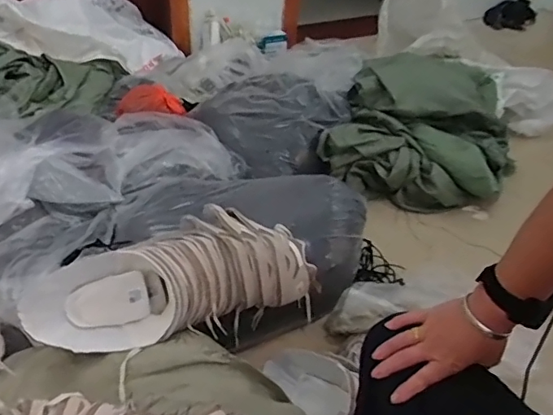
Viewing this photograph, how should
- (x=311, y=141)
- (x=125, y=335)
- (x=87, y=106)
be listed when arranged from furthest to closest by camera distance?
(x=87, y=106) → (x=311, y=141) → (x=125, y=335)

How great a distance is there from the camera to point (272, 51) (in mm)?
2228

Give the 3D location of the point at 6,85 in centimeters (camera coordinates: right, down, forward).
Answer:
(-82.3, -37.3, 156.9)

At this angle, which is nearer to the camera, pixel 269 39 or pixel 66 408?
pixel 66 408

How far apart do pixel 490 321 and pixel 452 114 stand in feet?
3.93

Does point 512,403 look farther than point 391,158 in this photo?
No

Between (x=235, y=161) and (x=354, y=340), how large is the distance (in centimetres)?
60.6

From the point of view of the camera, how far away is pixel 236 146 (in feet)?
4.78

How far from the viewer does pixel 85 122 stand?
1.42 m

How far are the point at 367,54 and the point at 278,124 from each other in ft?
3.31

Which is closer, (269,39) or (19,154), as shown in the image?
(19,154)

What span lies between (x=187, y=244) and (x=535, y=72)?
69.12 inches

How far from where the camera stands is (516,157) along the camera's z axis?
5.737 feet

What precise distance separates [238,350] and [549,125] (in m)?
1.63

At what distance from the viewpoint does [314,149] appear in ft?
4.90

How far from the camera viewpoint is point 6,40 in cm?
168.0

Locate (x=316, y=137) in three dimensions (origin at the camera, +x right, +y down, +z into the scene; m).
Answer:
(0.116, -0.200, 1.483)

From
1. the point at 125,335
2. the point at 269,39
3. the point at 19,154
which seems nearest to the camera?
the point at 125,335

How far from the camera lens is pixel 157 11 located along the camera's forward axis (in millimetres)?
2021

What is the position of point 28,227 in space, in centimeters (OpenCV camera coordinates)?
(-57.8, 4.6, 120.2)

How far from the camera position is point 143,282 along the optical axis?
0.89 metres

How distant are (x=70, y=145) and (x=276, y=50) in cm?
117.3

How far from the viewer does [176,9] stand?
2.00 m
